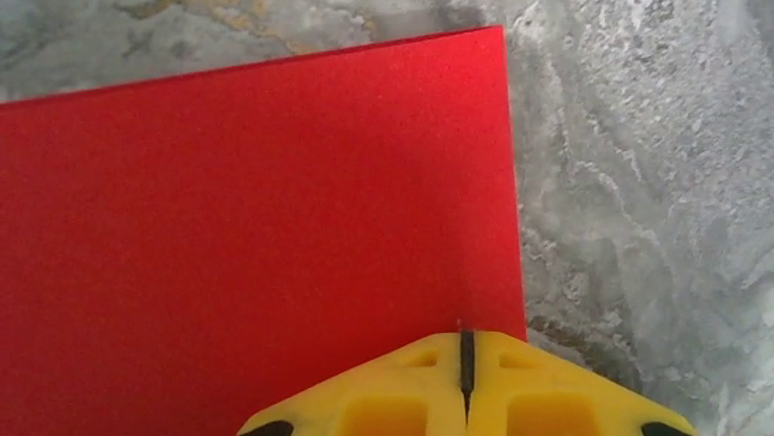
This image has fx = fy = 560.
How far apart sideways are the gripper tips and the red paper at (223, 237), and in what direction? left 0.030m
